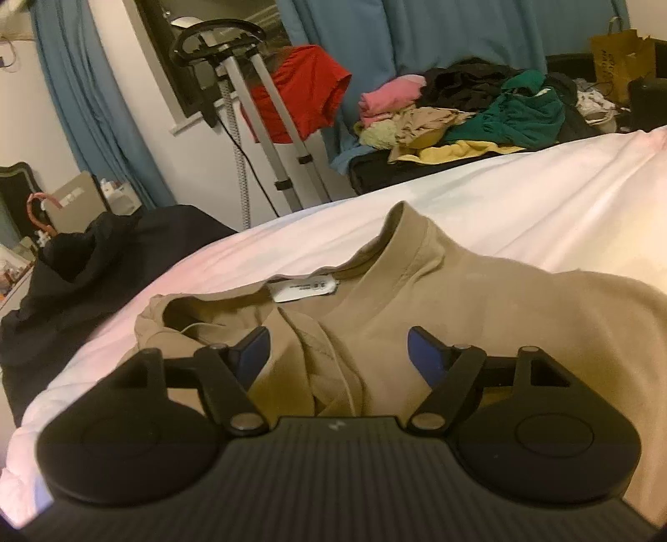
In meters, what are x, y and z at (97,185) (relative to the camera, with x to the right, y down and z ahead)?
(-1.022, -0.312, 0.989)

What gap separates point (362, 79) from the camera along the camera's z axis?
1.002 metres

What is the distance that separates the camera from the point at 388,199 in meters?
0.298

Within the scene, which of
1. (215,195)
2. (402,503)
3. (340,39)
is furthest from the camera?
(215,195)

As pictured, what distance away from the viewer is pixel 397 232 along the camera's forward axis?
19.0 cm

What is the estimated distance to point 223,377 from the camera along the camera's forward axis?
0.071m

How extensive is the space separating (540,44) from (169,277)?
4.731ft

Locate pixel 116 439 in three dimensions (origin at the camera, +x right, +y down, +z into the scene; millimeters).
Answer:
(-46, 37, 43)

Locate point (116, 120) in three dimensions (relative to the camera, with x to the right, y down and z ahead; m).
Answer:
(-1.176, -0.735, 1.203)

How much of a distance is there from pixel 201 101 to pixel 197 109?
5.8 centimetres

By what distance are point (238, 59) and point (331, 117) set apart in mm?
337

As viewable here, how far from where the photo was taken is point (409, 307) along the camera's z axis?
0.498 ft

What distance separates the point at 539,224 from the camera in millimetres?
188

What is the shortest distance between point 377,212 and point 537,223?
0.474 feet

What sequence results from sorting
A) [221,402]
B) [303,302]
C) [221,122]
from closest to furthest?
[221,402] < [303,302] < [221,122]

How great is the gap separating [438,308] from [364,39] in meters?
1.137

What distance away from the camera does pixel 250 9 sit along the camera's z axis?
3.472 feet

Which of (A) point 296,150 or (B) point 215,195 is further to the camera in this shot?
(B) point 215,195

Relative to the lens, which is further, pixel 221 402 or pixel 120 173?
pixel 120 173

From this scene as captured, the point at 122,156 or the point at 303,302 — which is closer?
the point at 303,302

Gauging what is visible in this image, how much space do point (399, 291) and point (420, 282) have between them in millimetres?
13

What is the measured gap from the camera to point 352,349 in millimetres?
147

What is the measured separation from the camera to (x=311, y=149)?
1.029 metres
